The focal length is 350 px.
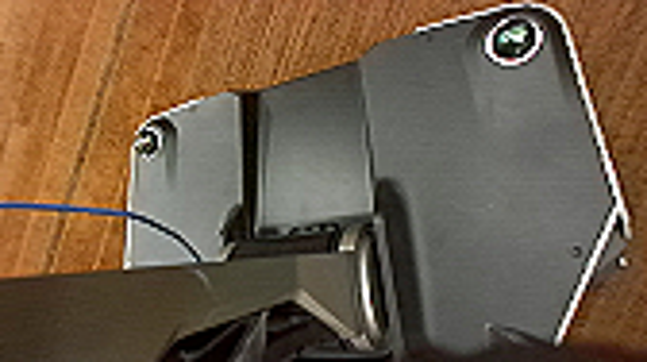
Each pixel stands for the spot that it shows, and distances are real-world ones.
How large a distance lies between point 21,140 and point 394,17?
1.212 m

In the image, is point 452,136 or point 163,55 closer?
point 452,136

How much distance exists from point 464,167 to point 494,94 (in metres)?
0.088

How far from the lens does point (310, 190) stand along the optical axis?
48.7 cm

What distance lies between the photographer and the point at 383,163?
1.358 feet

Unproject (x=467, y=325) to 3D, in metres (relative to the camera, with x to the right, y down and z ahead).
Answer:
(0.149, 0.149, 0.358)

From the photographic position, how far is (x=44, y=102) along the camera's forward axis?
3.578ft

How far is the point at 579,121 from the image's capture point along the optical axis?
0.353 metres

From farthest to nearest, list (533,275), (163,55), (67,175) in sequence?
(67,175), (163,55), (533,275)

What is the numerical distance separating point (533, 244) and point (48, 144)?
130.3 cm

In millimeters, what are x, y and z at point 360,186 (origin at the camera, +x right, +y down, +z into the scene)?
(49, 8, 454)

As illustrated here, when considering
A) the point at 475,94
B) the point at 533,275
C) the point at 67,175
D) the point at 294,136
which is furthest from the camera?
the point at 67,175

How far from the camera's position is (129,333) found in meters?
0.146

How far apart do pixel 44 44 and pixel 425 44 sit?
4.054 feet

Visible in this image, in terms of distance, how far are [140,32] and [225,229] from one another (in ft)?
2.532

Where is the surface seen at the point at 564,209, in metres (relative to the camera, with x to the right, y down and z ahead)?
(0.241, 0.029, 0.348)

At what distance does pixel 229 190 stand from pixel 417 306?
292 mm

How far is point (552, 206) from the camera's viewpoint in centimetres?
35.2

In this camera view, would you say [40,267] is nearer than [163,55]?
No

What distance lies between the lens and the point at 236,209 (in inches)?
19.06

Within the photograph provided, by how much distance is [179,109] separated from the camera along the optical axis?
56.4 centimetres

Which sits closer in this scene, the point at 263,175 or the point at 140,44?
the point at 263,175

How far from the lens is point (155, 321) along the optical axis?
156 mm
